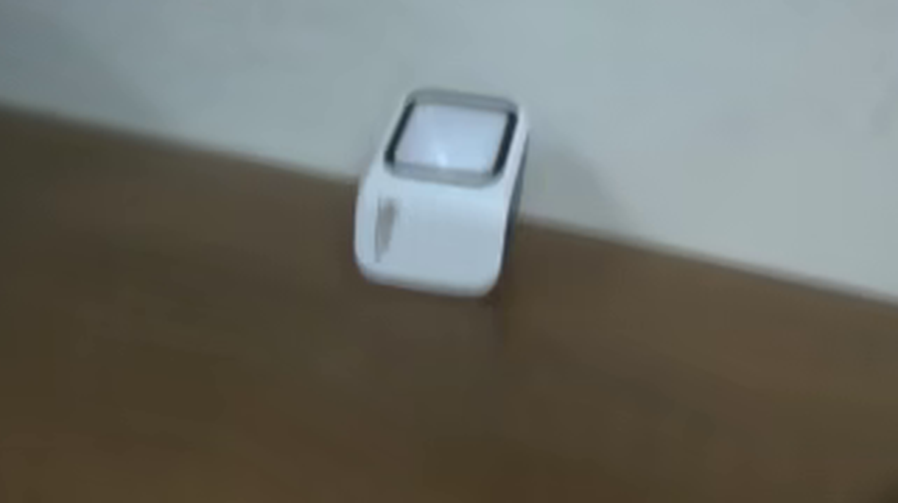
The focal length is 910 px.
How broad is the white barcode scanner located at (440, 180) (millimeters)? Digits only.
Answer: 89
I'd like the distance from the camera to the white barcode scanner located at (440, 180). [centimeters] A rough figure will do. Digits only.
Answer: 54
